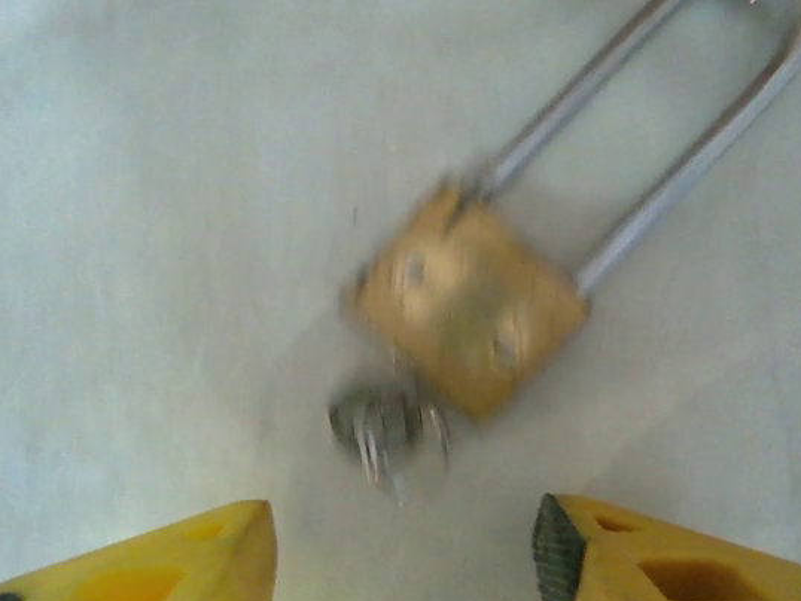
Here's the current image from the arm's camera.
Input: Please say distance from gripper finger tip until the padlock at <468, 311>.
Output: 3.7 cm, roughly.
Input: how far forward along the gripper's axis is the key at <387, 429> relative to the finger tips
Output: 1.2 cm along the approach axis.
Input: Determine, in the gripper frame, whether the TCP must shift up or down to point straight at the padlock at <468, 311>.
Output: Move the gripper up.
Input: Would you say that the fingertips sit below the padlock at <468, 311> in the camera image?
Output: Yes.
